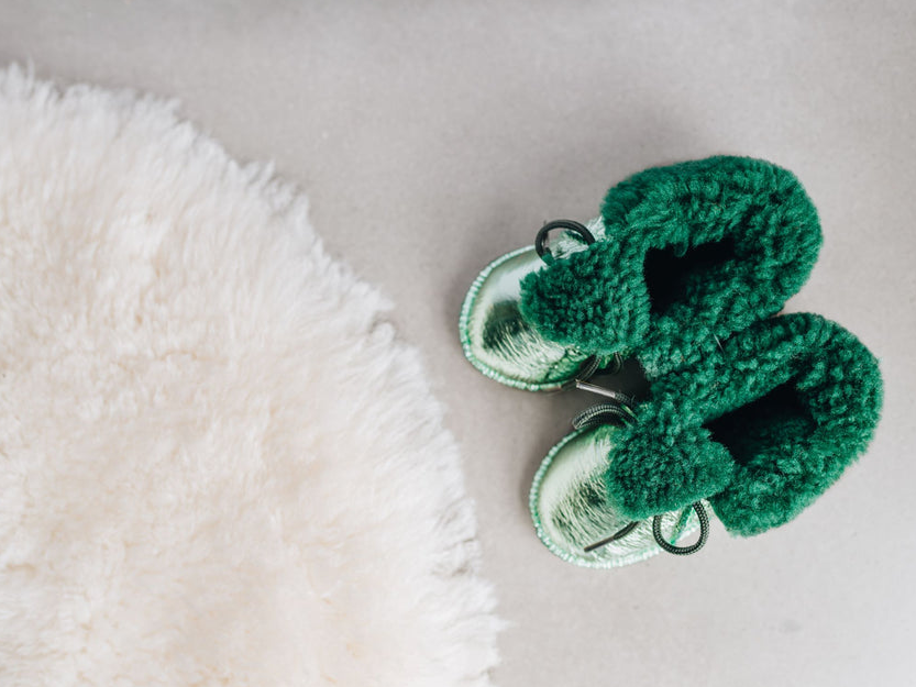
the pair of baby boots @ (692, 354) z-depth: 27.9 cm
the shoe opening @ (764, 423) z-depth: 29.1 cm
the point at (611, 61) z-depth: 36.1 cm
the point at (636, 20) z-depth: 36.1 cm
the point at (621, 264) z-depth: 27.2 cm
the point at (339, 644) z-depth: 32.4 cm
